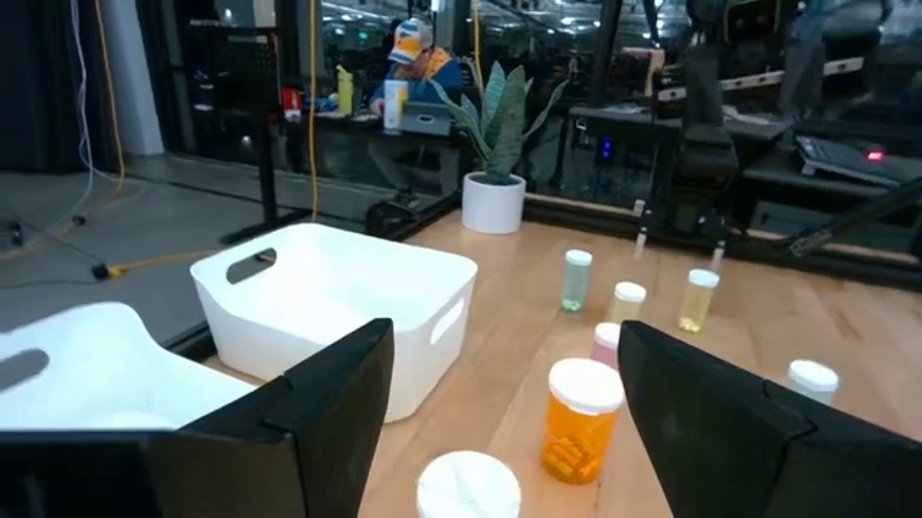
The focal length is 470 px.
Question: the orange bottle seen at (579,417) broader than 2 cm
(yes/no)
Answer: Yes

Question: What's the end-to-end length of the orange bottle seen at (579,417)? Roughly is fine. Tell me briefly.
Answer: 8 cm or so.

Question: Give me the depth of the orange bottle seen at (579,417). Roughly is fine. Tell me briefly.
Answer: Close to 26 cm.

